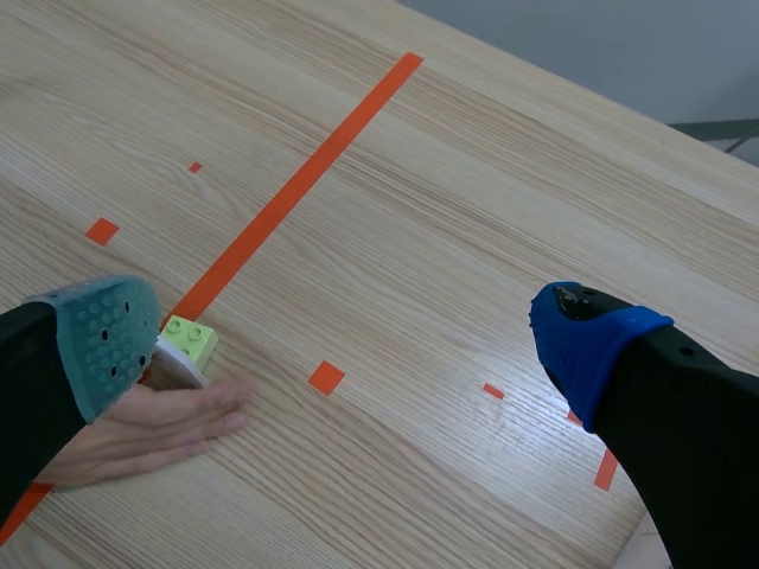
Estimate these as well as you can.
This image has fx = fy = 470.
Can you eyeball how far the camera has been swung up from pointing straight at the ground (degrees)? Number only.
25
